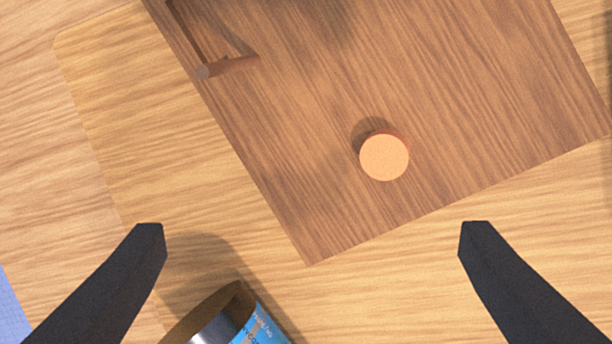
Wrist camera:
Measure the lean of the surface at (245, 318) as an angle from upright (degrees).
7
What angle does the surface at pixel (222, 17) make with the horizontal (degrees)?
0
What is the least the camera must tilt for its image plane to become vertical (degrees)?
66
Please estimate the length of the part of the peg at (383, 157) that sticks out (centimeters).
1.3
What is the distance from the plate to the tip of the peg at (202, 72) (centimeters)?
6.0
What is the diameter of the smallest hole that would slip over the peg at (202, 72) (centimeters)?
0.6
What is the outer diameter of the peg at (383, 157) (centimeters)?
2.3
